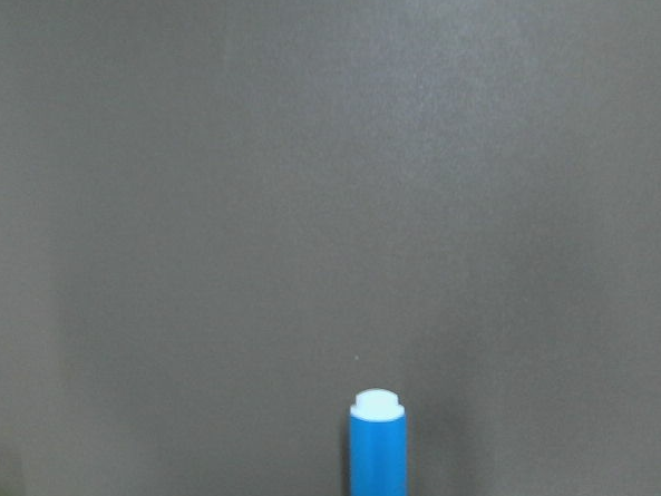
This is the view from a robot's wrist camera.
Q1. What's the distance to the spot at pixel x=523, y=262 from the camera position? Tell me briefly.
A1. The spot at pixel x=523, y=262 is at a depth of 16.7 cm.

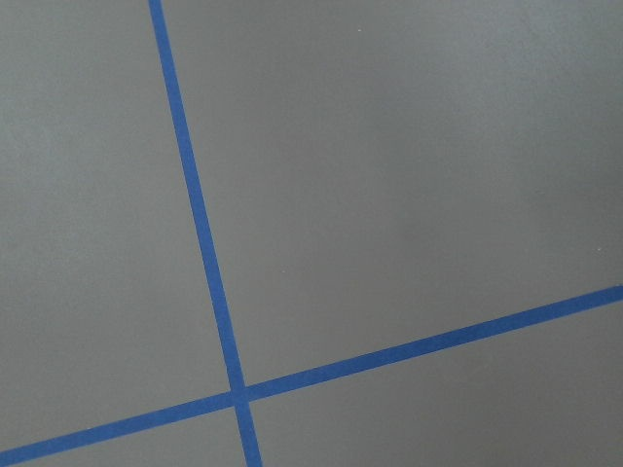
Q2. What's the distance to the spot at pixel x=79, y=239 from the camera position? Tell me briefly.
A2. The spot at pixel x=79, y=239 is at a depth of 33.4 cm.

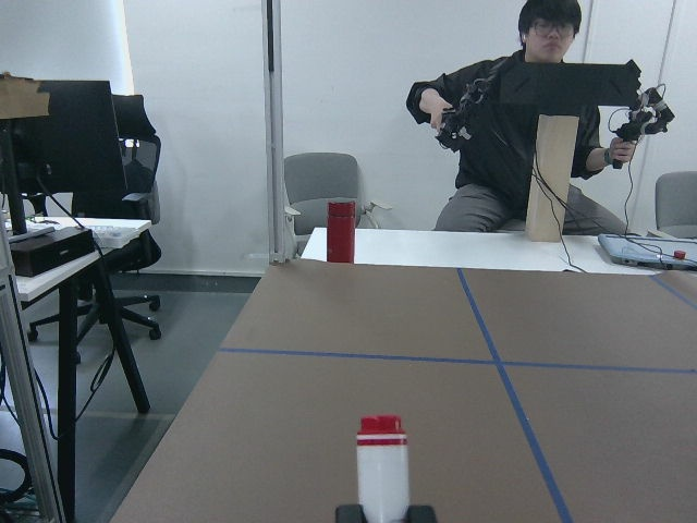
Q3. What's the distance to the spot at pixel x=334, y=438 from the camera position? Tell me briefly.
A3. The spot at pixel x=334, y=438 is at a depth of 54.7 cm.

